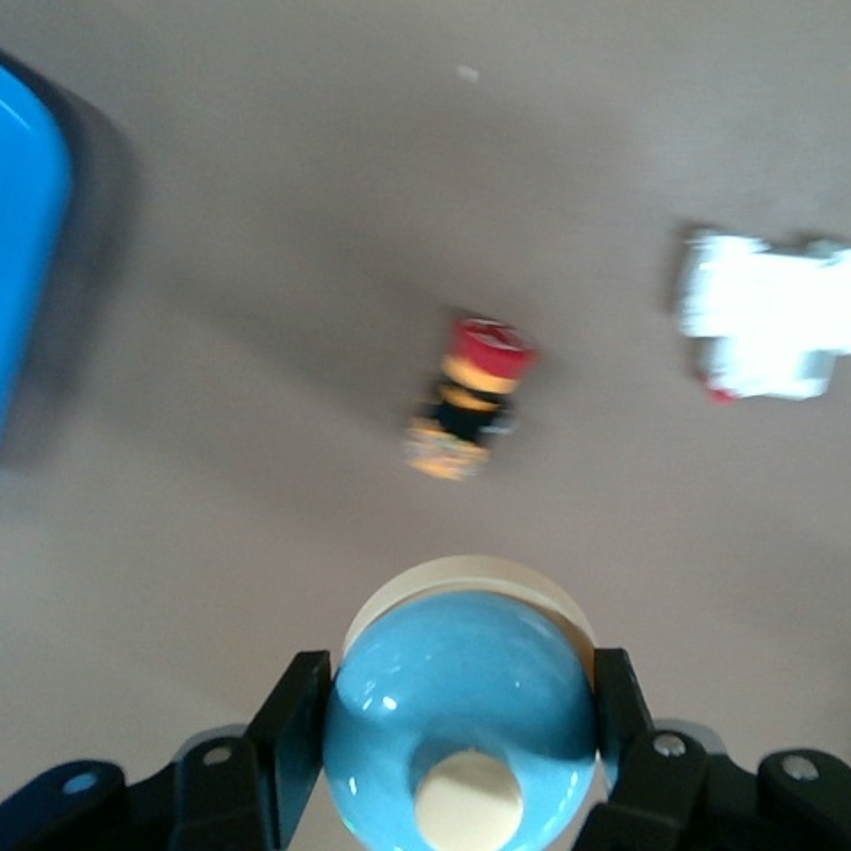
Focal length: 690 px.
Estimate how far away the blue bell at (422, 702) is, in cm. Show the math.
True span ≈ 5.2 cm
Edge pixels: (330, 702), (593, 702)
Span in the image = 593 − 330 = 263 px
Depth = focal length × true span / span in the image = 690 × 5.2 / 263 = 13.6 cm
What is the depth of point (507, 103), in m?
0.304
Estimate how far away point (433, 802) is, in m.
0.117
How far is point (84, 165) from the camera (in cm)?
33.2
